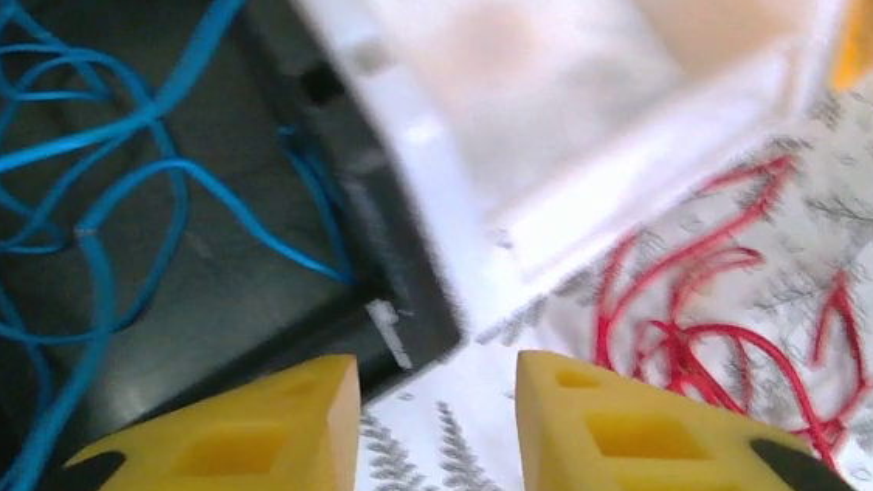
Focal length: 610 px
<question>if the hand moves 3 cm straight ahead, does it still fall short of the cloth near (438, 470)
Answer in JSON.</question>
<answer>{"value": true}</answer>
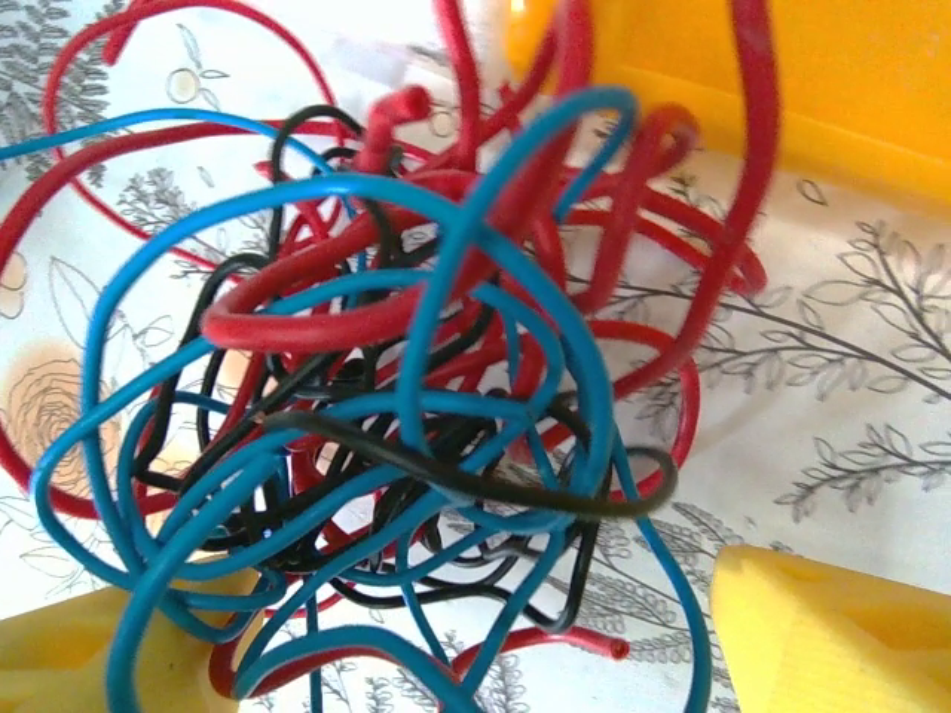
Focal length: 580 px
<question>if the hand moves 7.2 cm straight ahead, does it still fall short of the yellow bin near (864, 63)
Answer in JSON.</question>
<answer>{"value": false}</answer>
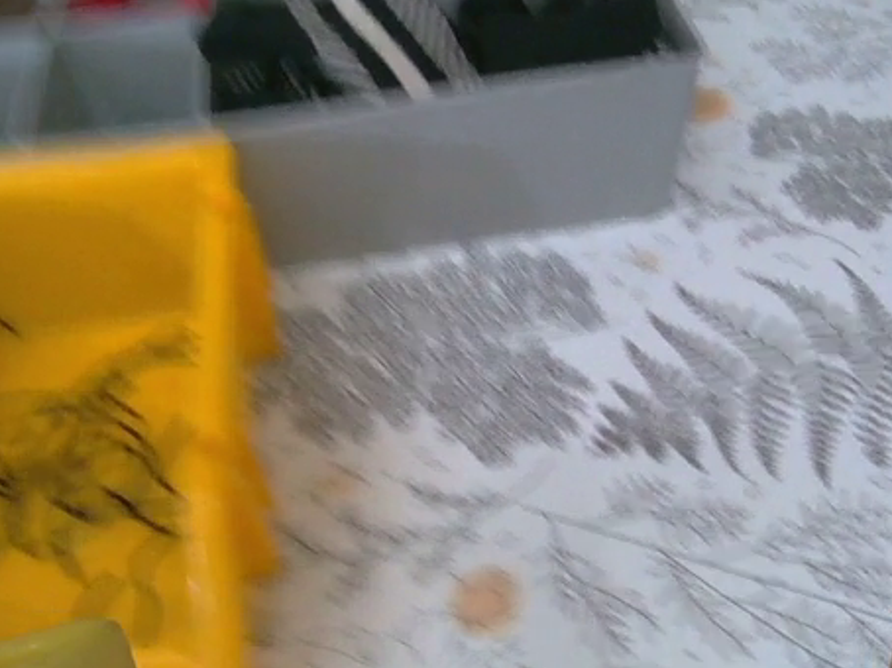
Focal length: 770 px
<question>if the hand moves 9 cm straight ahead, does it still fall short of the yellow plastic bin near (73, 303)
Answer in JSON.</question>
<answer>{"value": true}</answer>
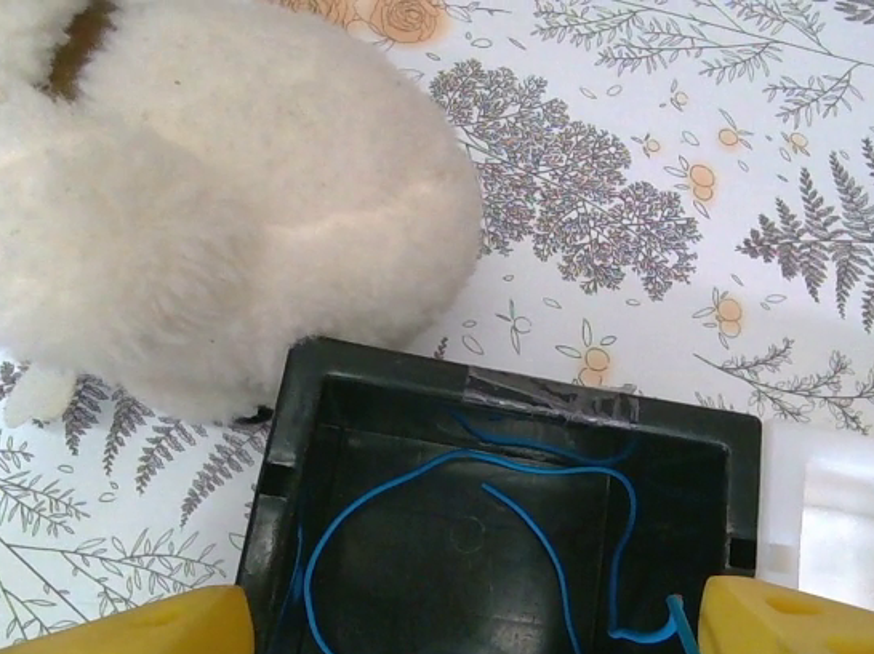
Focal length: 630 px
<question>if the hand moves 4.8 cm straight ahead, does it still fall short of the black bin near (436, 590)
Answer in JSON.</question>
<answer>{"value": true}</answer>
